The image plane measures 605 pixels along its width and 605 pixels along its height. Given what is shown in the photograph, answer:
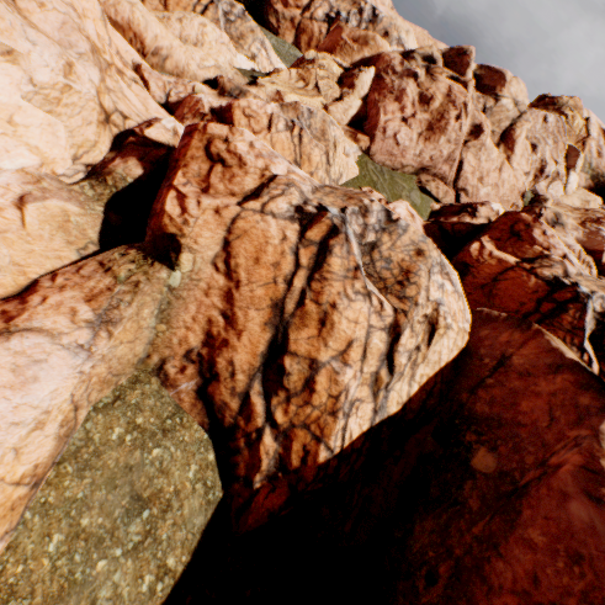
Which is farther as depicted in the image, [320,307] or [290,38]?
[290,38]

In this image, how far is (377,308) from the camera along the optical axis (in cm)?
1149

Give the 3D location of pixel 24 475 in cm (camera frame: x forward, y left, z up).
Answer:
(771, 534, -330)

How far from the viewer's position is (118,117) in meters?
14.2

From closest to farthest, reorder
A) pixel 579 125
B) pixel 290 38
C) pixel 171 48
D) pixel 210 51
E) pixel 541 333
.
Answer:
pixel 541 333
pixel 171 48
pixel 210 51
pixel 579 125
pixel 290 38

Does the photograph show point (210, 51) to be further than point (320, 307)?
Yes

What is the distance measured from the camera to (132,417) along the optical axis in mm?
10057

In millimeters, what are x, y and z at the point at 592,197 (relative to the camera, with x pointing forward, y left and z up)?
(34621, -25772, 9350)

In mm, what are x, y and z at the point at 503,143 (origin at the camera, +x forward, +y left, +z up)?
(26371, -13650, 10823)

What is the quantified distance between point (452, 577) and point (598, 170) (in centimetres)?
4450

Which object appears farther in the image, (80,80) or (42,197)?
(80,80)

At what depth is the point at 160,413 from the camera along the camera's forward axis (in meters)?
10.5

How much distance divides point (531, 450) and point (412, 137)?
58.3 ft

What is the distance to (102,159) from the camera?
13433mm

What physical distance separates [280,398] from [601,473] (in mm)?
7498

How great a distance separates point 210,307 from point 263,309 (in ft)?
4.87

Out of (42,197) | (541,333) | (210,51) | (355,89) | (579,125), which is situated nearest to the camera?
(42,197)

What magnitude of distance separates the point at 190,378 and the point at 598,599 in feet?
31.6

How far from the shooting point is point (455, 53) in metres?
26.1

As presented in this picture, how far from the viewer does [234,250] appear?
11.2 m

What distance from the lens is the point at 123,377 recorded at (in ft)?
34.1

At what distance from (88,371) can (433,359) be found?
10114 mm

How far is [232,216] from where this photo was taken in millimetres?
11343
